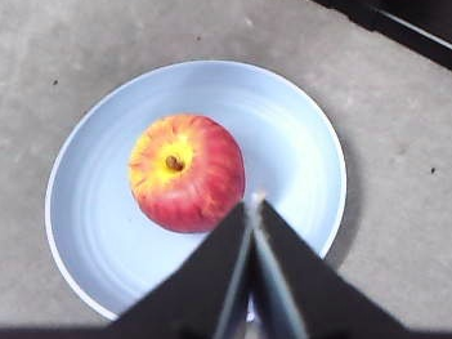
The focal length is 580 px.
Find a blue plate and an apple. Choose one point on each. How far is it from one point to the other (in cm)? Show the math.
Blue plate: pixel (113, 254), depth ≈ 38.0 cm
Apple: pixel (186, 166), depth ≈ 34.9 cm
Difference in the image plane ≈ 7.9 cm
Depth difference = 38.0 - 34.9 = 3.1 cm
Straight-line distance = √(difference in the image plane² + depth difference²) = √(7.9² + 3.1²) = 8.5 cm
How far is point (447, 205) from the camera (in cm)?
38.4
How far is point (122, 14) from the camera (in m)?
0.505
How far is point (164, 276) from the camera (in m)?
0.371
